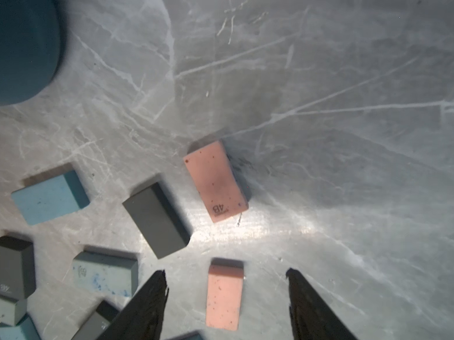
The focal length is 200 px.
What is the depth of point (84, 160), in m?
0.133
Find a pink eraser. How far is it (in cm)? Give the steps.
Pixel: (224, 297)
Opposite edges: (220, 328), (228, 259)
Apparent span = √((228 - 220)² + (328 - 259)²) = 69 px
True span ≈ 4.9 cm
Distance from the camera = focal length × true span / apparent span = 200 × 4.9 / 69 = 14.2 cm
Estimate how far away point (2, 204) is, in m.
0.147
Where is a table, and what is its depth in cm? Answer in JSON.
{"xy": [346, 181], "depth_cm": 12.1}
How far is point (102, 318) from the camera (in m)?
0.154
